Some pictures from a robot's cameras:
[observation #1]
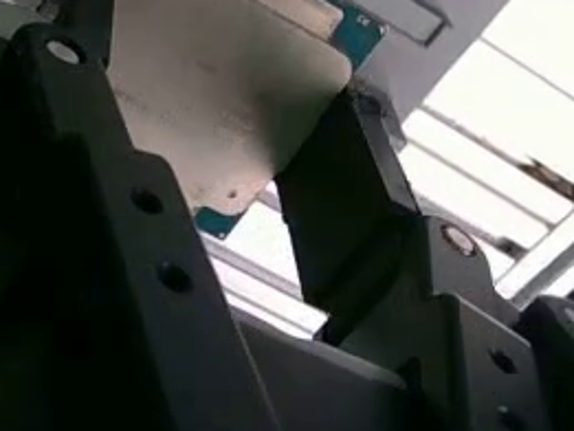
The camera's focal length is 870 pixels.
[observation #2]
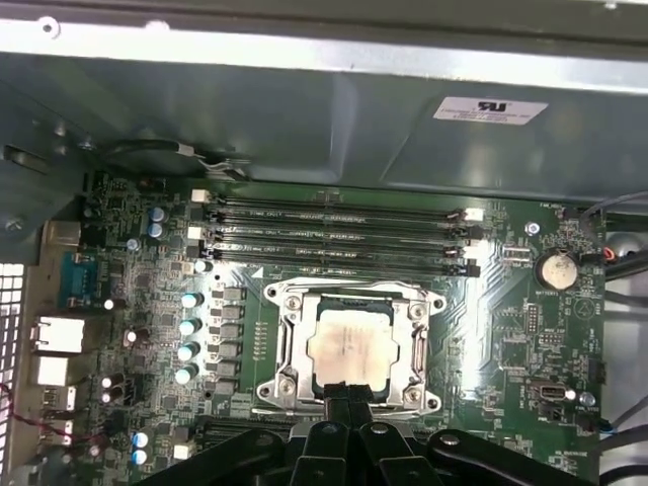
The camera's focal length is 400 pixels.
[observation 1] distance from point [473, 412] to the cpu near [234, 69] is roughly 7.3 centimeters
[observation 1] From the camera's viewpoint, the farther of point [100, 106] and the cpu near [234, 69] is the cpu near [234, 69].
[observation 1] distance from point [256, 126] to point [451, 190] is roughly 28.4 centimeters
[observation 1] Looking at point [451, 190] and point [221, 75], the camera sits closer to point [221, 75].
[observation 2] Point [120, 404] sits 22.8 centimeters from the camera.
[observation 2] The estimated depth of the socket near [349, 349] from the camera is 22.3 centimeters.
